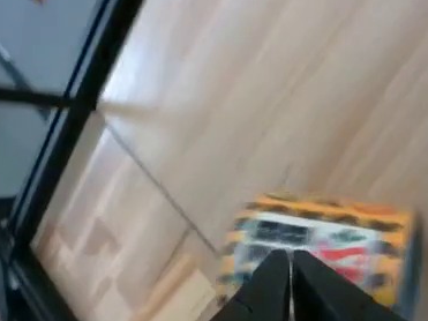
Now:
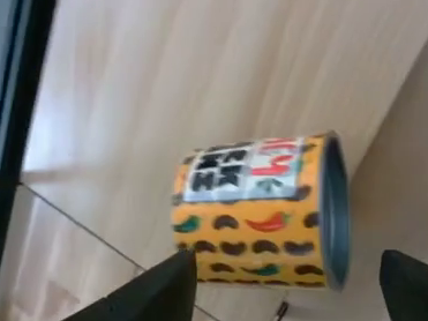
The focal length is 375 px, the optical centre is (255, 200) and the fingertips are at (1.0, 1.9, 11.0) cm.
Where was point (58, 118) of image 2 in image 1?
[149, 55]
